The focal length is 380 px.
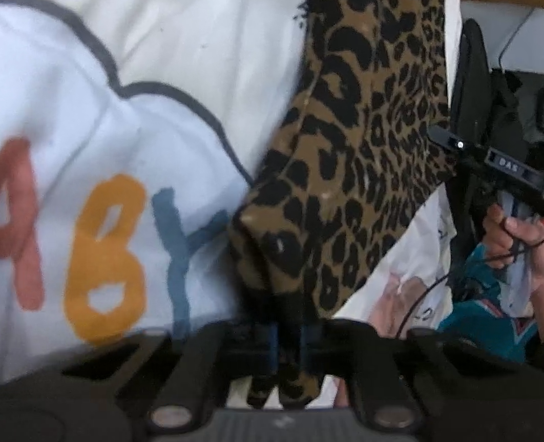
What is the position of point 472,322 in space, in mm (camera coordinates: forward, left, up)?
(579, -352, -182)

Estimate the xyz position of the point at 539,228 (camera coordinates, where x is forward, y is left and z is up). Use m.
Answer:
(0.356, -0.309, -0.011)

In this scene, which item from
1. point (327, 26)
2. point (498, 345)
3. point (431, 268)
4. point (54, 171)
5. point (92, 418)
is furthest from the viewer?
point (498, 345)

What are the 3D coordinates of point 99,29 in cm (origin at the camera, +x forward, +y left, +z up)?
(7.7, 4.3, 4.7)

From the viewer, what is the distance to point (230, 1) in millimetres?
111

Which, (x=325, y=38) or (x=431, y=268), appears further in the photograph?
(x=431, y=268)

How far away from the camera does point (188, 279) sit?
11.4cm

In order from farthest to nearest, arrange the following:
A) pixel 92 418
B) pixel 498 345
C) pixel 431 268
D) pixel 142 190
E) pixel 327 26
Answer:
pixel 498 345, pixel 431 268, pixel 327 26, pixel 142 190, pixel 92 418

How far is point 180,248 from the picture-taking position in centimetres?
11.1

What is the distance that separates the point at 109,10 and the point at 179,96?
3.3cm

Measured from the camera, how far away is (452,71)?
40.6 cm

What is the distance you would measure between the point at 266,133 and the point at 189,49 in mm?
48

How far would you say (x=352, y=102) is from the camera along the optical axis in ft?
0.537

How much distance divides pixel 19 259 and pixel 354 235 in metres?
0.166

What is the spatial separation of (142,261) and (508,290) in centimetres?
44.6

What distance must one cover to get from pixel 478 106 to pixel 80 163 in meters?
0.605

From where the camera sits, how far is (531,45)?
1.549 feet

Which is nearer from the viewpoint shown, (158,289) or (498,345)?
(158,289)

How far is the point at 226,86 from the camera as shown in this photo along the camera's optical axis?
0.387ft

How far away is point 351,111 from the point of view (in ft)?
0.542

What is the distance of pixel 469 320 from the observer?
0.582 m

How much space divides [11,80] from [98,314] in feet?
0.200

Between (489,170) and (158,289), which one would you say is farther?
(489,170)
